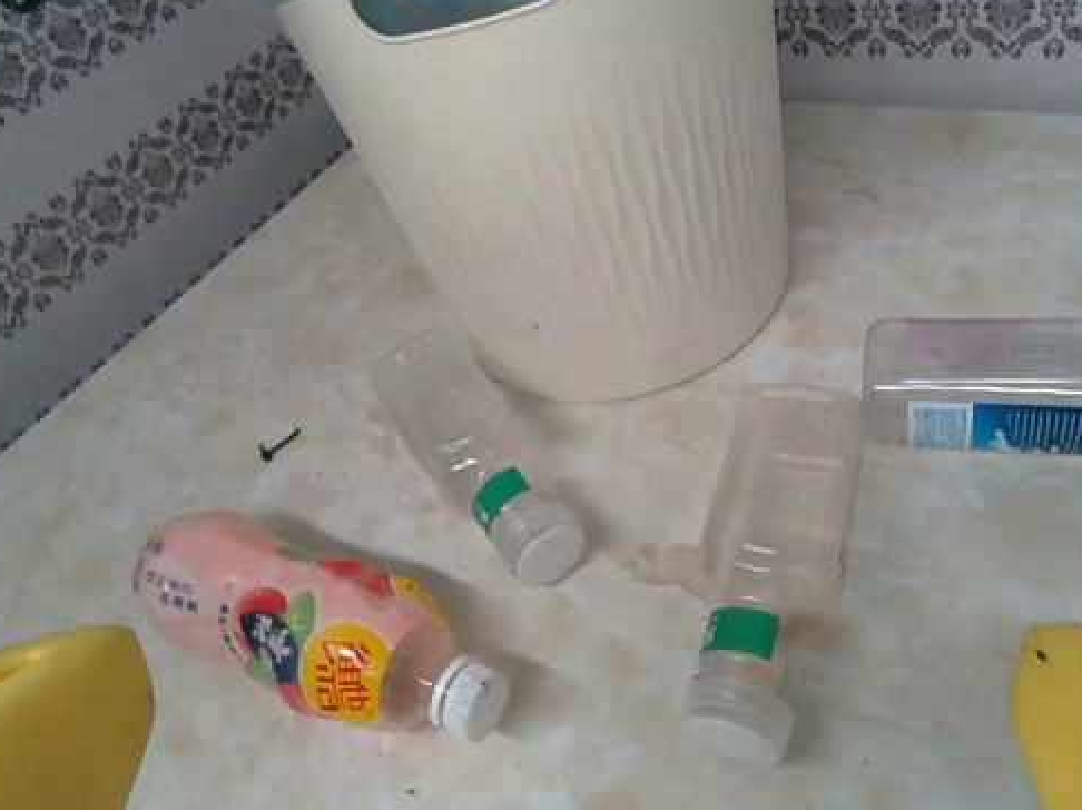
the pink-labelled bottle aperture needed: 6.7 centimeters
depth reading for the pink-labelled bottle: 36.7 centimeters
